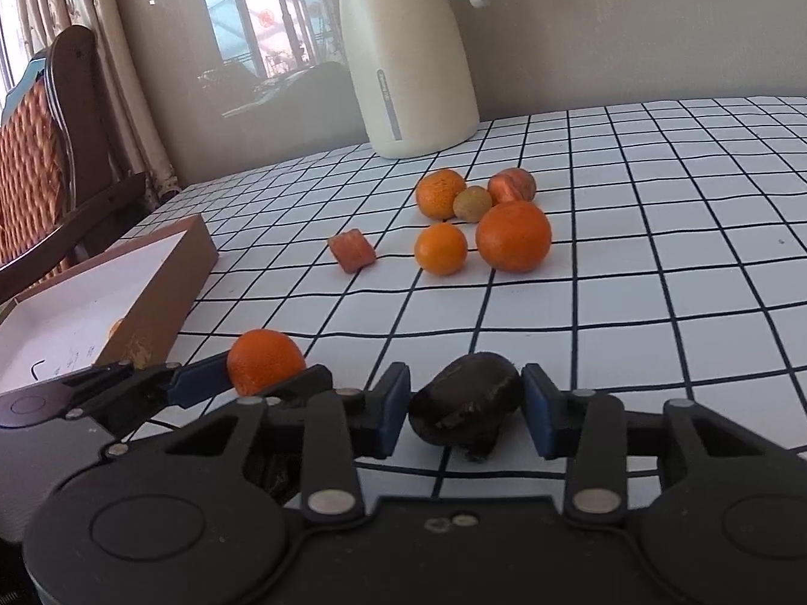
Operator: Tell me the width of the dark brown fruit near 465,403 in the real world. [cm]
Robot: 2.5
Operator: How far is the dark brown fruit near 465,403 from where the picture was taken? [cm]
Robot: 12.2
